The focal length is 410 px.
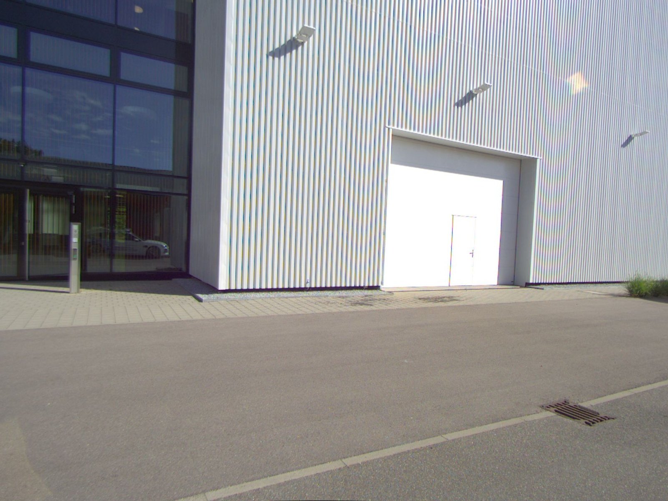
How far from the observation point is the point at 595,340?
701 cm

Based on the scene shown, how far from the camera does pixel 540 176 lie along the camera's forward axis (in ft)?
48.6

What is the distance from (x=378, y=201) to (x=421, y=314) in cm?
416

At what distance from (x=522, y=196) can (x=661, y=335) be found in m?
8.03

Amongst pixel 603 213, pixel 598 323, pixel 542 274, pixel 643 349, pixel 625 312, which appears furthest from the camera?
pixel 603 213

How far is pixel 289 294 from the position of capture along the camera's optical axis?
31.0ft

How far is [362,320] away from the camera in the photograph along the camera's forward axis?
7.27m

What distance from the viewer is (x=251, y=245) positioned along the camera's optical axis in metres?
9.66

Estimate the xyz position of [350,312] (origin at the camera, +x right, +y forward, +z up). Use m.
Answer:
(0.30, 7.94, -1.15)

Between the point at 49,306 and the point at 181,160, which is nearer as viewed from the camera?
the point at 49,306

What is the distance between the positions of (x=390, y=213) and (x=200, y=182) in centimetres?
552

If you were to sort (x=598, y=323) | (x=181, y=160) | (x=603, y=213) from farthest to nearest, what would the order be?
(x=603, y=213) → (x=181, y=160) → (x=598, y=323)

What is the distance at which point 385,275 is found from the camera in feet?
41.0

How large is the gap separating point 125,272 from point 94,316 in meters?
5.77

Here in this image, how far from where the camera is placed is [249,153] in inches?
376

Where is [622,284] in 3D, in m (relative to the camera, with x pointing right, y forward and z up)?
(9.53, 13.86, -1.10)

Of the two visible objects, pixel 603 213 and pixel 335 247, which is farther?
pixel 603 213

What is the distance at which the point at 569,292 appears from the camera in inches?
505

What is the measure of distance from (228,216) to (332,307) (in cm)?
319

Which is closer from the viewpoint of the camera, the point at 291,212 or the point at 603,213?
the point at 291,212

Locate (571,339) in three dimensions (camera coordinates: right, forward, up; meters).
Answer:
(3.97, 6.97, -1.43)

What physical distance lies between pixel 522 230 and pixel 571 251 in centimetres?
275

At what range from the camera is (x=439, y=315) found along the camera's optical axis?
8172mm
